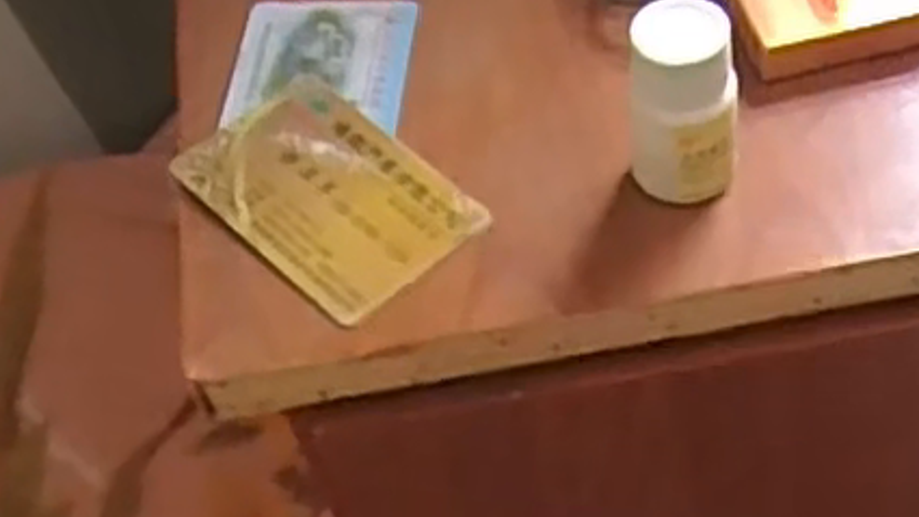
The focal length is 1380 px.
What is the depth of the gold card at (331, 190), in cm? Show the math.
Endpoints: (241, 118), (422, 277)
True size ~ 6.8 cm
Size in pixels = sqrt((422 - 241)**2 + (277 - 118)**2) = 241 px
Depth = focal length * true size / size in pixels = 1380 * 6.8 / 241 = 38.9 cm
